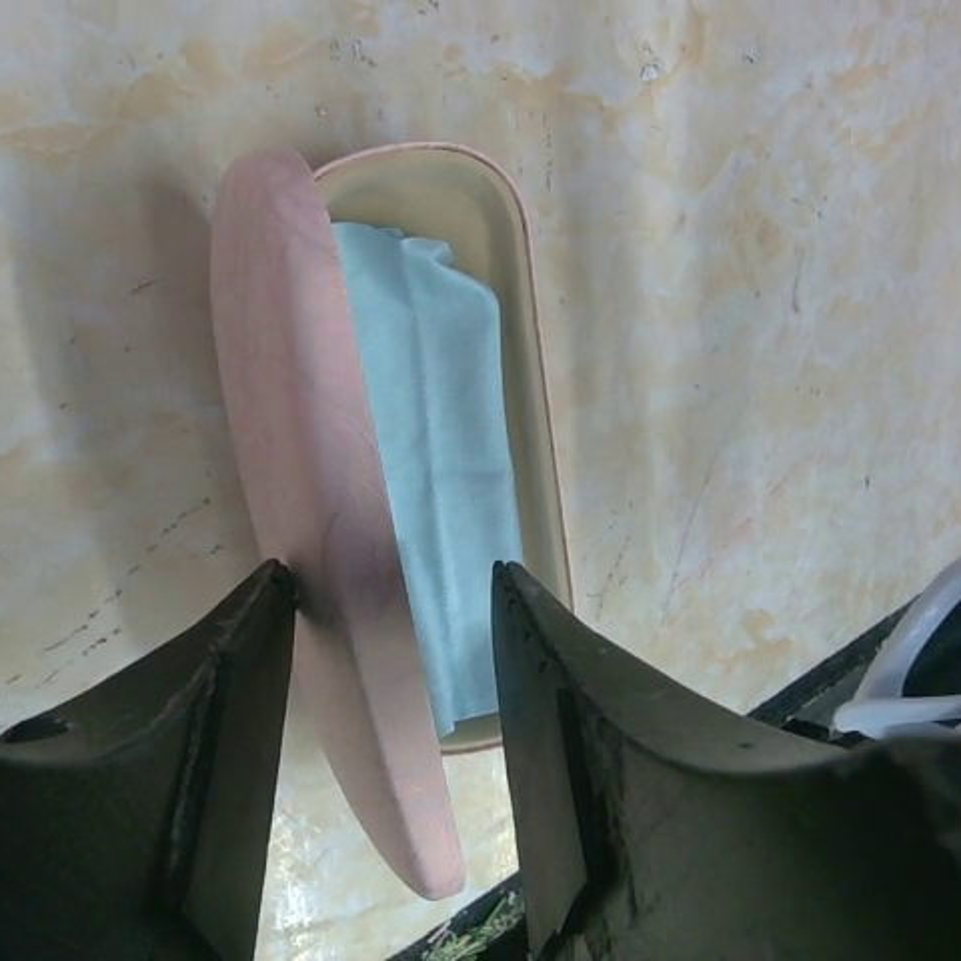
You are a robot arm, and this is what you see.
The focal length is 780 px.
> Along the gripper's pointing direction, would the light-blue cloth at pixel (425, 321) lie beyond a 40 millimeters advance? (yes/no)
Yes
